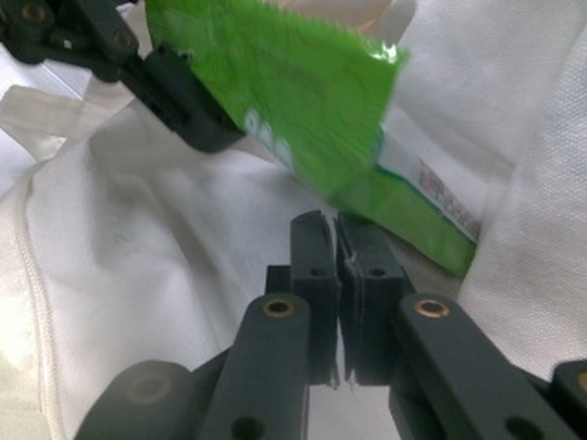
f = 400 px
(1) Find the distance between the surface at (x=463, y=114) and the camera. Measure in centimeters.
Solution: 14.9 cm
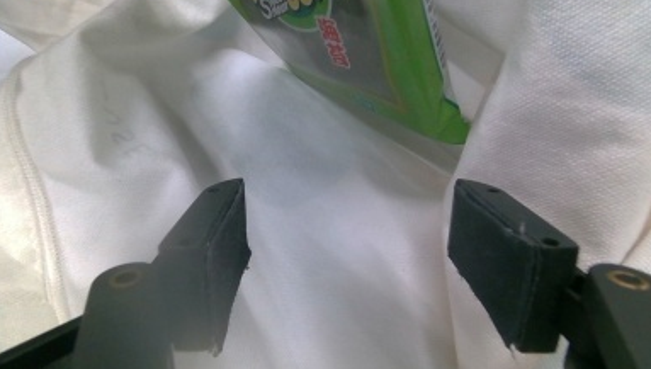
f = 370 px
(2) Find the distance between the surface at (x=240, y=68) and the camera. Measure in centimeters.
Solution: 20.0 cm
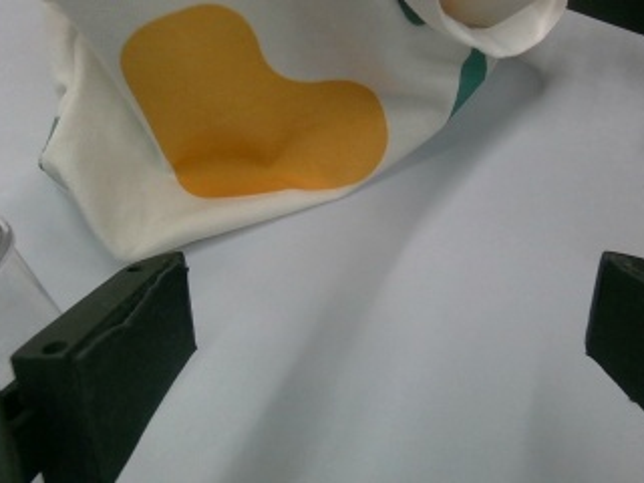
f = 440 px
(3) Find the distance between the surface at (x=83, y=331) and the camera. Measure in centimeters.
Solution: 6.5 cm
